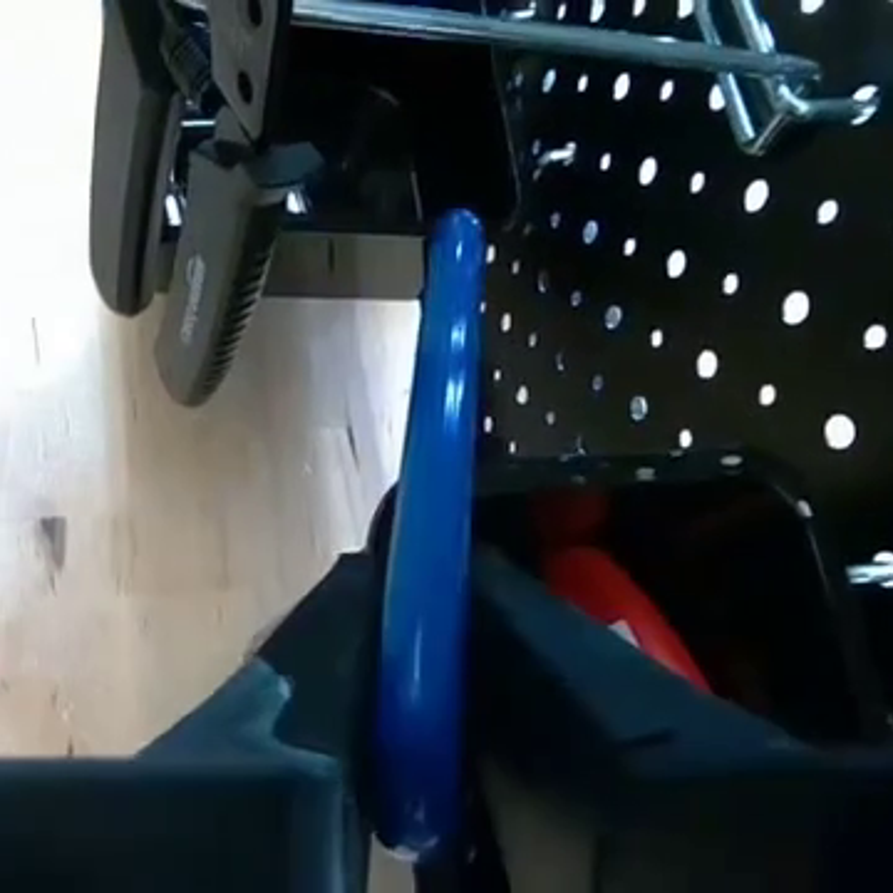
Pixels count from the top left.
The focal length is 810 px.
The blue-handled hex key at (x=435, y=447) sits 23mm from the gripper's fingertips.
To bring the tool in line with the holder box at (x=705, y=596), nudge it right.
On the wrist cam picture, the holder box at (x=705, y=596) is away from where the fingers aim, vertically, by 21mm down.
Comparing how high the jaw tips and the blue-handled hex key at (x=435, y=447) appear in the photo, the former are lower.
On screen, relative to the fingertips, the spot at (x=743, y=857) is lower.
